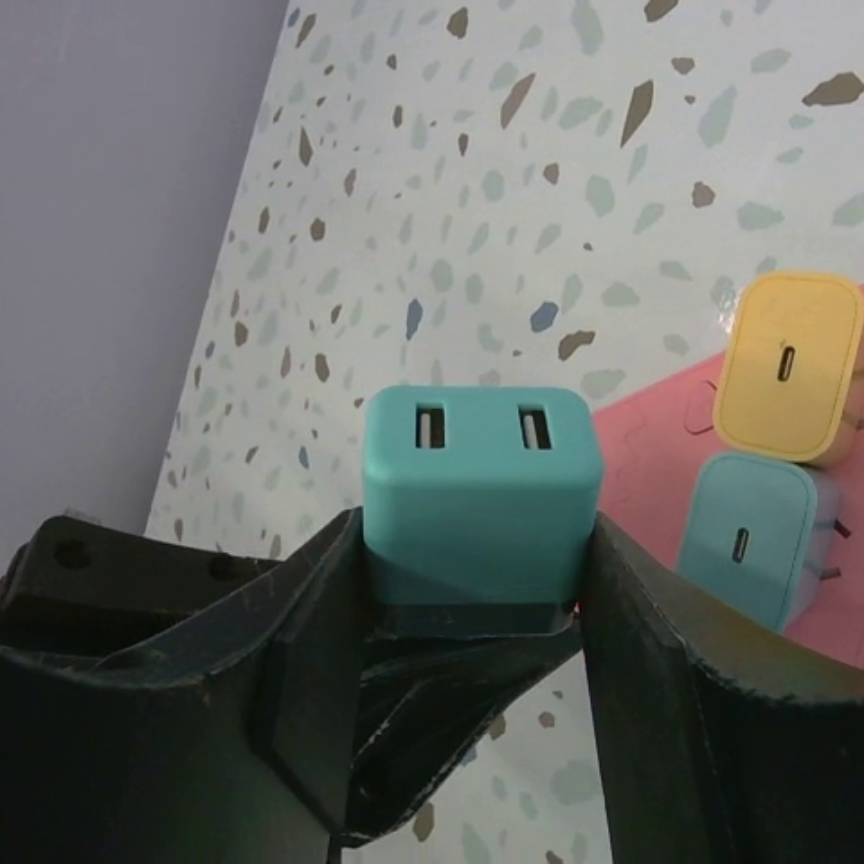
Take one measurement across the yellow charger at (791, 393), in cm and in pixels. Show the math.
Real span ~ 4.2 cm
Endpoints: (776, 458), (819, 274)
Span in pixels = sqrt((819 - 776)**2 + (458 - 274)**2) = 189 px
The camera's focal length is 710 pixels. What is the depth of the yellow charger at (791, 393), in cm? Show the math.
Distance from the camera = focal length * real span / span in pixels = 710 * 4.2 / 189 = 15.8 cm
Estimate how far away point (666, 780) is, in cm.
7.4
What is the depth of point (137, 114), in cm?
51.4
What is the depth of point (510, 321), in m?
0.32
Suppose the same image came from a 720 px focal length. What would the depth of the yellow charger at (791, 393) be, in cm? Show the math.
Distance from the camera = focal length * real span / span in pixels = 720 * 4.2 / 189 = 16.0 cm
